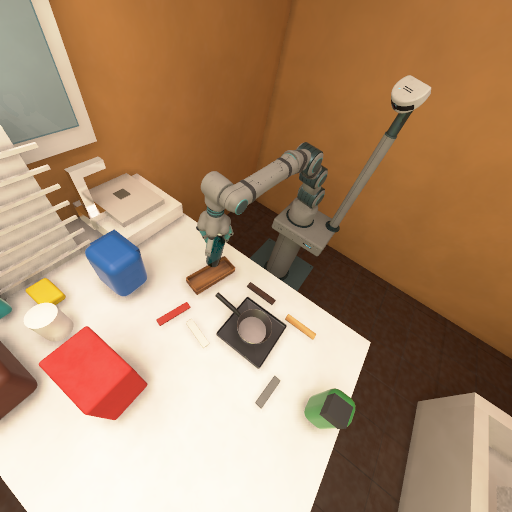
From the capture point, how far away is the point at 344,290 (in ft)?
7.59

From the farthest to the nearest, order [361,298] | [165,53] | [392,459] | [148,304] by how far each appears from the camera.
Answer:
[361,298] → [392,459] → [165,53] → [148,304]

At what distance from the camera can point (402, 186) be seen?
6.132 feet

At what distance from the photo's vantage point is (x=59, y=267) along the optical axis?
1027mm

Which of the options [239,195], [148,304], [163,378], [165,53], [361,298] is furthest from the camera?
[361,298]

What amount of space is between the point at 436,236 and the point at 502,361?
1375mm

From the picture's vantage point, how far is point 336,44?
1586 millimetres

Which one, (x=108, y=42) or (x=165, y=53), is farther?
(x=165, y=53)

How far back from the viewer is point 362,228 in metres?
2.28

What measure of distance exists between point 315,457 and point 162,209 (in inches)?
47.42

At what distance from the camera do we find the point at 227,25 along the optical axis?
1.28 m

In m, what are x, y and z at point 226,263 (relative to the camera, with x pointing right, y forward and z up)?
(-0.147, 1.196, -0.037)

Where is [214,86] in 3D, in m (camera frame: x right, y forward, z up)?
(-0.250, 1.446, 1.022)

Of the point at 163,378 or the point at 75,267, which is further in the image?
the point at 75,267

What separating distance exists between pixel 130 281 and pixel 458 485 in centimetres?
187.2

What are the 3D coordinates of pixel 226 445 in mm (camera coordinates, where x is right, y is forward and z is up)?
(-96, 779, -616)

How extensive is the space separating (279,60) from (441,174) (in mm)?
1460

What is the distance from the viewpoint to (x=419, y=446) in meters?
1.56

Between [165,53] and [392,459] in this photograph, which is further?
[392,459]

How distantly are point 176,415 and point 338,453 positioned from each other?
4.285ft

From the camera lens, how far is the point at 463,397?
149.5 cm

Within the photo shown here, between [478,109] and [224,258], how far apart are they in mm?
1706

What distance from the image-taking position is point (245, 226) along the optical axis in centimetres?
257.1
